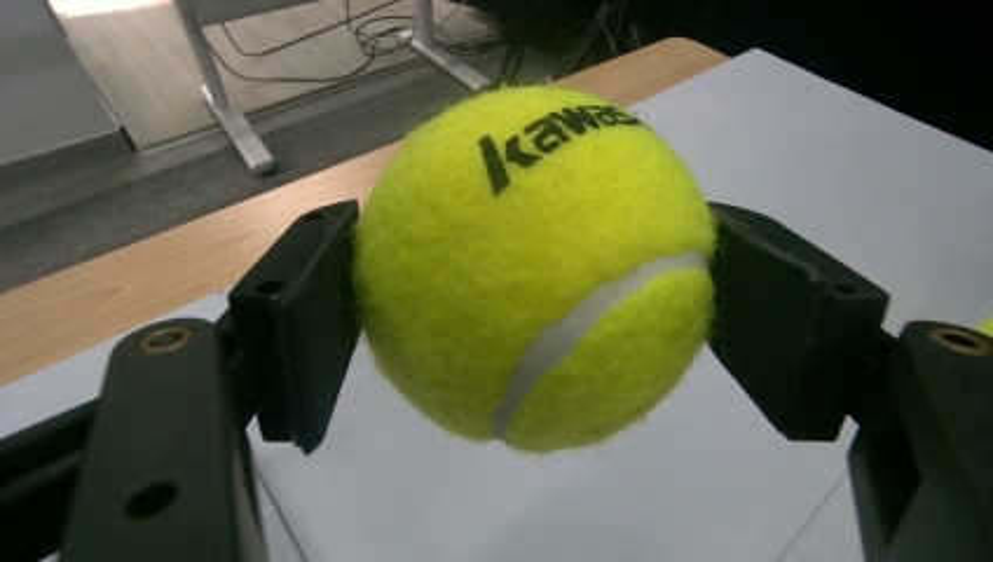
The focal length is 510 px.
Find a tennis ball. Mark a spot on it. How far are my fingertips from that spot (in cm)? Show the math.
Where the fingertips would meet: pixel (518, 259), depth ~ 10.8 cm
Tennis ball: pixel (535, 228), depth ~ 6.2 cm
Ahead = object depth - fingertip depth = 6.2 - 10.8 = -4.6 cm
Right of the fingertips ~ 0.0 cm
Down from the fingertips ~ -0.2 cm
Total distance = sqrt(ahead**2 + right**2 + down**2) = sqrt((-4.6)**2 + 0.0**2 + (-0.2)**2) = 4.6 cm
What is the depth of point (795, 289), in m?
0.076
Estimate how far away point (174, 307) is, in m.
0.331
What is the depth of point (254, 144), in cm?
148.0
